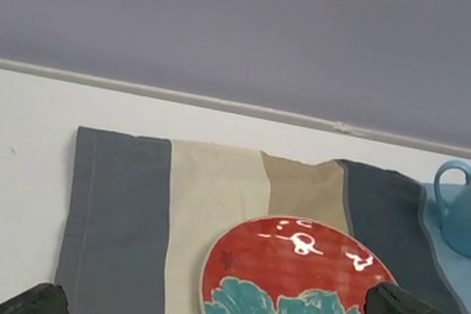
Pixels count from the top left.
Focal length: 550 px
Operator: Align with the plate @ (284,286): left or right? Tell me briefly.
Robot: Going by the photo, right.
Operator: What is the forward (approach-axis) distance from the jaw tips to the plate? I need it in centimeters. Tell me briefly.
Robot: 22.0 cm more.
